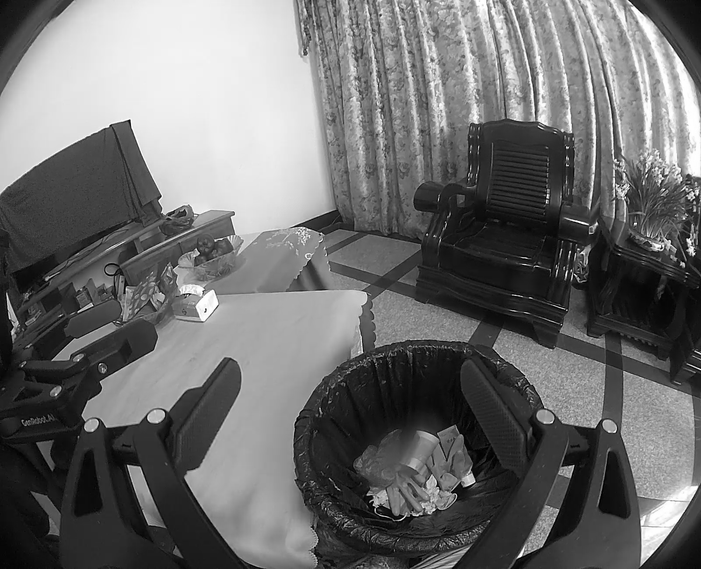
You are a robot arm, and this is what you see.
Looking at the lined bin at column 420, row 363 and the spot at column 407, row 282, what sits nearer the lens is the lined bin at column 420, row 363.
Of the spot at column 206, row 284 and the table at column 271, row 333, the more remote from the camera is the spot at column 206, row 284.
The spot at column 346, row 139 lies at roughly 2123 mm from the camera.
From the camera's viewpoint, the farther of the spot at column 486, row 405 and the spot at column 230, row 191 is the spot at column 230, row 191.
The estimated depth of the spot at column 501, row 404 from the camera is 84 mm.
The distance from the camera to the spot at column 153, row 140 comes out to 1284 mm.
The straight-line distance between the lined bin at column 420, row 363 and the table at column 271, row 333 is 319 mm.
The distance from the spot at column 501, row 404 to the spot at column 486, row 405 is 10 mm.
